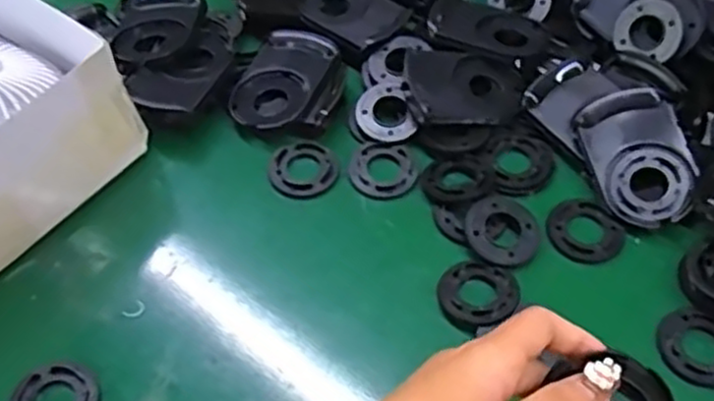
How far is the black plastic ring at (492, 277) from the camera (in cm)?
40.7
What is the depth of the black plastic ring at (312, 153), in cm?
46.5
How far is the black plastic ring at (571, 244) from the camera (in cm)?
43.5
